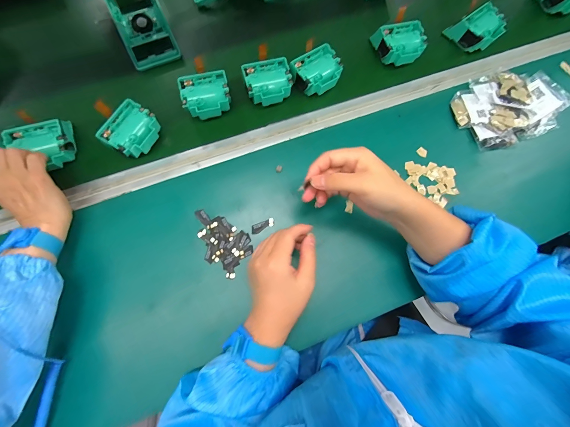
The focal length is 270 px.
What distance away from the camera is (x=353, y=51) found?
1.718 ft

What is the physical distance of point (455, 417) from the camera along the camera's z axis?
0.710ft

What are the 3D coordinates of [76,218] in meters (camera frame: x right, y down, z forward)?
(-0.303, 0.007, 0.391)

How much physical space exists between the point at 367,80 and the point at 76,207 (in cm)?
56.7

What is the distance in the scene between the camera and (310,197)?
34.2cm

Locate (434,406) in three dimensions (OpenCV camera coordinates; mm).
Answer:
(124, 161, 228)

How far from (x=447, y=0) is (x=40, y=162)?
81.1 cm

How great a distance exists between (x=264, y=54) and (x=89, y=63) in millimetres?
314

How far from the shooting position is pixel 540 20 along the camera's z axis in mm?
611

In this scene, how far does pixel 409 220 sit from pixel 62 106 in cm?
56.3

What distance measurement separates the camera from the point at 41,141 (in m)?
0.39

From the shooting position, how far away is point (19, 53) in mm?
476

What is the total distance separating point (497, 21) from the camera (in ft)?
1.61

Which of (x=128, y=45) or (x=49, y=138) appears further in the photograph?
(x=128, y=45)

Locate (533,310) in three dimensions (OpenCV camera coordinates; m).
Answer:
(0.265, 0.103, 0.292)

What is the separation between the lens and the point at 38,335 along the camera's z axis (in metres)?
0.30

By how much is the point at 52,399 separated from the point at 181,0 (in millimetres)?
662

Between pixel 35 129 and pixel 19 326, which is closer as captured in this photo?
pixel 19 326

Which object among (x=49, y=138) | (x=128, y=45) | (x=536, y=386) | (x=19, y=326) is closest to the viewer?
(x=536, y=386)

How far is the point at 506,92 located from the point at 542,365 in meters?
0.46

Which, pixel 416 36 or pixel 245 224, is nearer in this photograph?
pixel 245 224

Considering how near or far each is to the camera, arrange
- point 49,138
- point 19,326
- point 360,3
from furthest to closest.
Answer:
1. point 360,3
2. point 49,138
3. point 19,326

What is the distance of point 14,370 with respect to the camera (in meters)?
0.29
